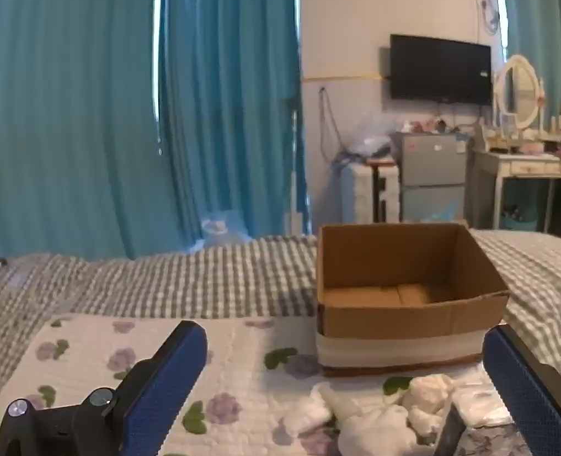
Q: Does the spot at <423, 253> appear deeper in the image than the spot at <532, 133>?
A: no
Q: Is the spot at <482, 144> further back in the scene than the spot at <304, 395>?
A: yes
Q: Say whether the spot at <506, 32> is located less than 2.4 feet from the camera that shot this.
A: no
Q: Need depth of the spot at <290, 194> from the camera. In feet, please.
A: 7.4
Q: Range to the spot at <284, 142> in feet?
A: 7.2
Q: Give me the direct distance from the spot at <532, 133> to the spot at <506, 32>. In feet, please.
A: 2.5
